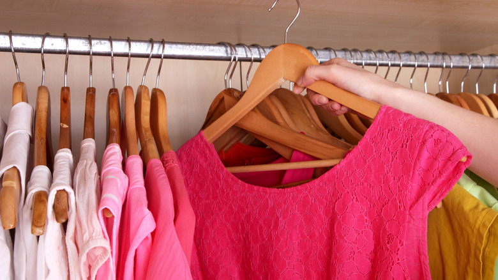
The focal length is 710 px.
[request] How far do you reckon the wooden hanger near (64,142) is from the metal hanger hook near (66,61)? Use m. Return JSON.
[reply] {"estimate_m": 0.123}
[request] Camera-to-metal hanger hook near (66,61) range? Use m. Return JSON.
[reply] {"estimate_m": 0.778}
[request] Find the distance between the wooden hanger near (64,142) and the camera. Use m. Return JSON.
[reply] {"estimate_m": 0.696}
